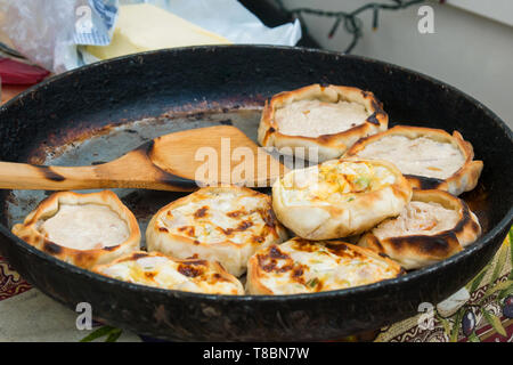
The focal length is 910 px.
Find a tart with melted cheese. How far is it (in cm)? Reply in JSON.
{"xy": [315, 267], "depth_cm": 60.8}
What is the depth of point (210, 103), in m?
0.877
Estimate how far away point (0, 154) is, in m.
0.744
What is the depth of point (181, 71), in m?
0.877
